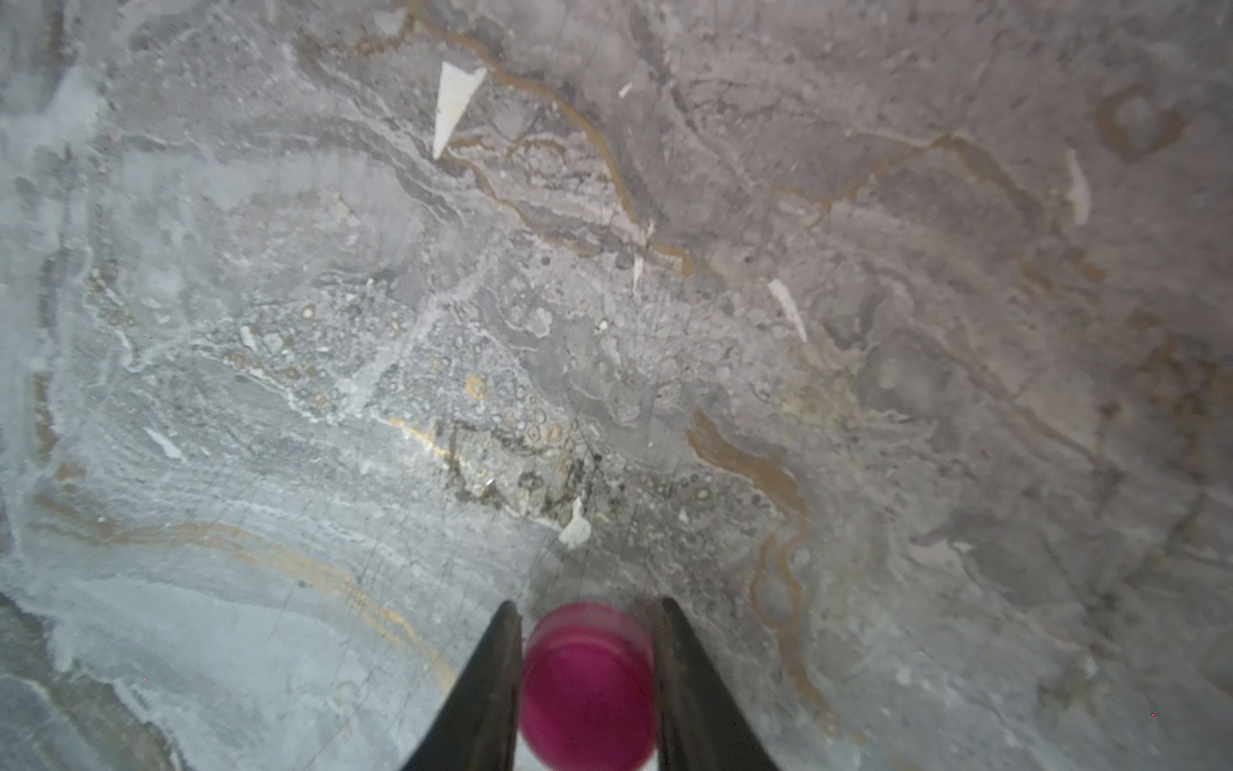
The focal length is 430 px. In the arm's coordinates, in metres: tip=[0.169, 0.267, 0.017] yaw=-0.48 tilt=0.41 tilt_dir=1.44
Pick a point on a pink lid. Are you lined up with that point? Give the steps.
Pink lid: at (588, 681)
Going straight down, the gripper lands at: (594, 625)
Gap right in the image: about 0.000 m
Gap up in the image: about -0.007 m
Image right, in the arm's axes = (cos(yaw), sin(yaw)) = (cos(-0.48), sin(-0.48)) = (0.887, -0.462)
Image up, in the arm's axes = (-sin(yaw), cos(yaw)) = (0.462, 0.887)
Move = gap right * image right + gap up * image up = 0.000 * (0.887, -0.462) + (-0.007) * (0.462, 0.887) = (-0.003, -0.006) m
Goal = tip + move = (0.169, 0.267) + (-0.003, -0.006) = (0.166, 0.261) m
Length of the move = sqrt((-0.003)^2 + (-0.006)^2) = 0.007 m
Lined up (within 0.02 m)? 0.007 < 0.02, so yes
